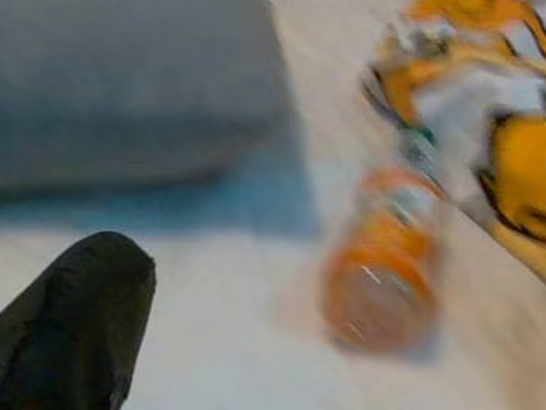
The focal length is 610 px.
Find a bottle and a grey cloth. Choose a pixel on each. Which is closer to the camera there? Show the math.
Bottle: at (378, 299), depth ≈ 30.4 cm
Grey cloth: at (8, 62), depth ≈ 33.9 cm
Comparison: 30.4 < 33.9
Closer: bottle
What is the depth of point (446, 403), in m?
0.303
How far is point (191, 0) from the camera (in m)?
0.378
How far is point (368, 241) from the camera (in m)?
0.318
